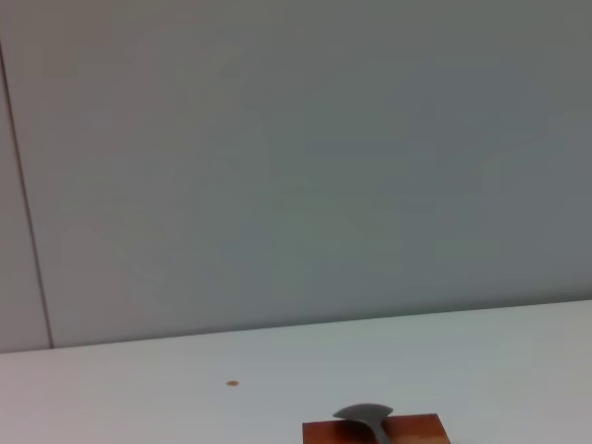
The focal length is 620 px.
Measured from the camera, the closer of pixel (356, 398) and pixel (277, 138) is pixel (356, 398).
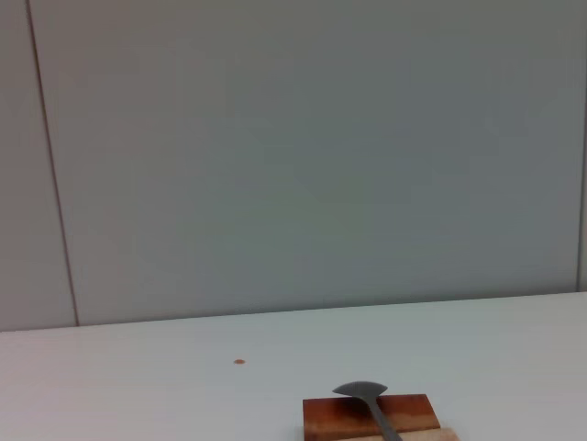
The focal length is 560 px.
Measured from the camera, the closer of pixel (368, 313) and pixel (544, 358) is pixel (544, 358).
